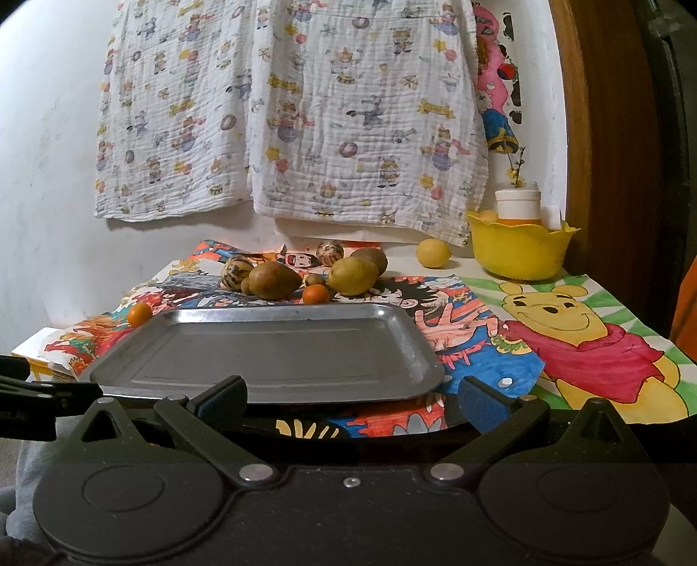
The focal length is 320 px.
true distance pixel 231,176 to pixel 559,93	28.4 inches
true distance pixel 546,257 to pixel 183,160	30.2 inches
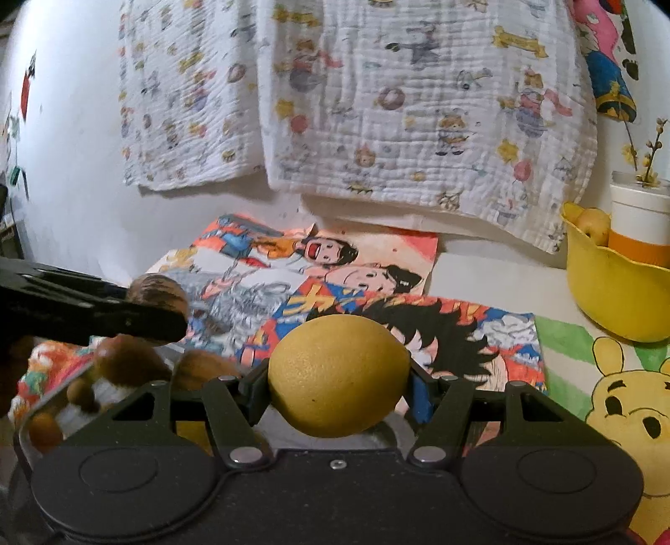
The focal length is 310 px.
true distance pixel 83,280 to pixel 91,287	0.3 inches
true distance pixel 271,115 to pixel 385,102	6.2 inches
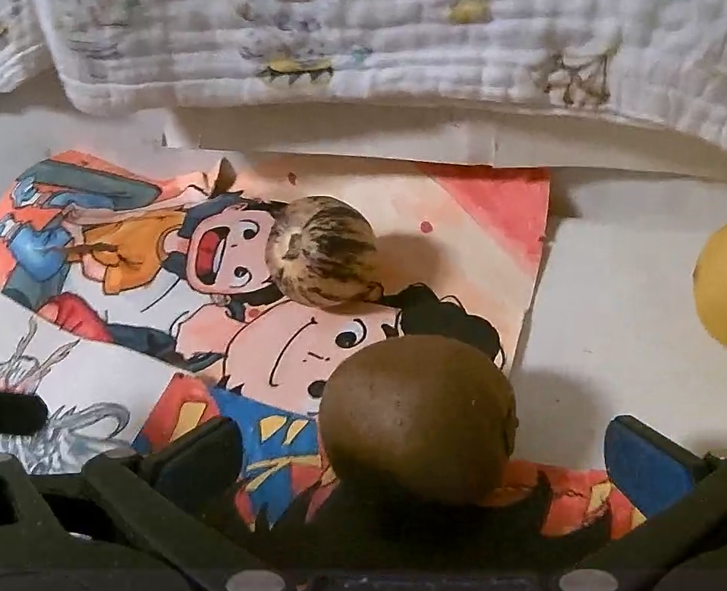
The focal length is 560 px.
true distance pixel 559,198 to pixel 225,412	7.4 inches
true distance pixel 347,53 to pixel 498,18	2.7 inches
